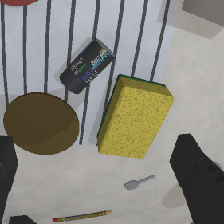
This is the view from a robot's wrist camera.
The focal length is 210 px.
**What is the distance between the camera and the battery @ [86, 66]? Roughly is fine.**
Roughly 7 in.

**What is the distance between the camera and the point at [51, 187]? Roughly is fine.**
Roughly 12 in.

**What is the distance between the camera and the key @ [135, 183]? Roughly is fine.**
Roughly 13 in.

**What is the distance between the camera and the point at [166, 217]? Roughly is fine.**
Roughly 17 in.

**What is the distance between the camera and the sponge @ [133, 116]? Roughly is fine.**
Roughly 8 in.

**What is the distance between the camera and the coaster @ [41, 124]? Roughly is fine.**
Roughly 9 in.

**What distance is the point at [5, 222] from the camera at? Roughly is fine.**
Maybe 15 in.

